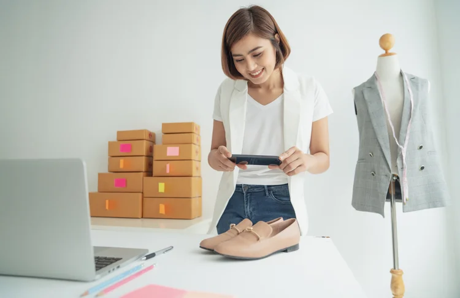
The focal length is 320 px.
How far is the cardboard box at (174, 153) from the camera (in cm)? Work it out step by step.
Opposite edges: (152, 152), (200, 152)
Actual size parallel to the image plane: about 31.8 cm
Size in the image = 200 - 152 = 48 px
Depth = focal length * actual size / size in the image = 320 * 31.8 / 48 = 212.0 cm
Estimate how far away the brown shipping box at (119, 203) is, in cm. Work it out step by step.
Opposite edges: (89, 204), (142, 205)
Actual size parallel to the image plane: about 35.9 cm
Size in the image = sqrt((142 - 89)^2 + (205 - 204)^2) = 53 px
Depth = focal length * actual size / size in the image = 320 * 35.9 / 53 = 216.8 cm
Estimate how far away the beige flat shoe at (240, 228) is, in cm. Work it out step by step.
Opposite edges: (206, 249), (279, 218)
Actual size parallel to the image plane: about 17.3 cm
Size in the image = sqrt((279 - 206)^2 + (249 - 218)^2) = 79 px
Depth = focal length * actual size / size in the image = 320 * 17.3 / 79 = 70.1 cm
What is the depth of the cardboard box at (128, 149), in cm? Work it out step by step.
Opposite edges: (108, 148), (153, 148)
Actual size parallel to the image plane: about 31.3 cm
Size in the image = 153 - 108 = 45 px
Depth = focal length * actual size / size in the image = 320 * 31.3 / 45 = 222.6 cm
